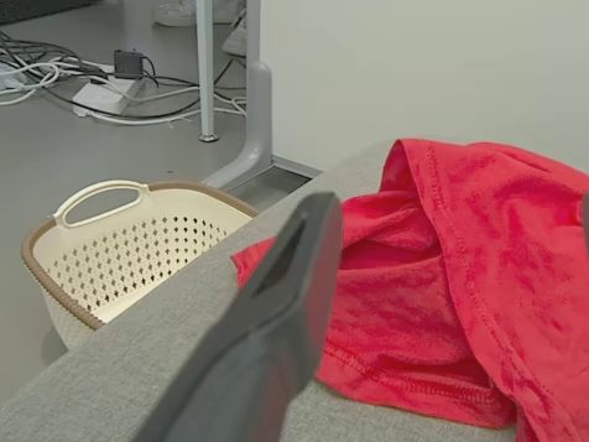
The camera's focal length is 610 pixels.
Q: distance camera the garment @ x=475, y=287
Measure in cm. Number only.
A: 26.2
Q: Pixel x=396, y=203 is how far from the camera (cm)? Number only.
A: 29.8
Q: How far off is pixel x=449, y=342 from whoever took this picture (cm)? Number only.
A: 27.2
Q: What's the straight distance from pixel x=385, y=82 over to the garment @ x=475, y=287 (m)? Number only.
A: 0.686
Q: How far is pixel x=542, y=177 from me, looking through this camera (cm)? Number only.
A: 28.2
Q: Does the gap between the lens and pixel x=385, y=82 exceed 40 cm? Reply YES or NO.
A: YES
